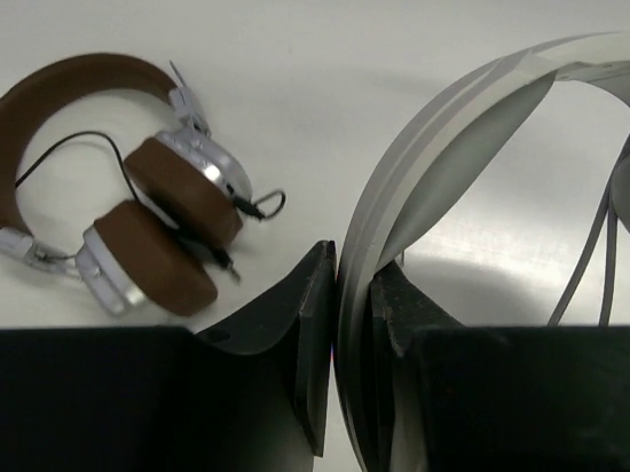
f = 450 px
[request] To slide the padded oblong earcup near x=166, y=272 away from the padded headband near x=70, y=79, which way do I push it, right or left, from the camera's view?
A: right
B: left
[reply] A
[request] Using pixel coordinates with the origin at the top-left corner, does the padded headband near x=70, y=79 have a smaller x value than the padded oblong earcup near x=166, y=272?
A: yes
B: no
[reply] A
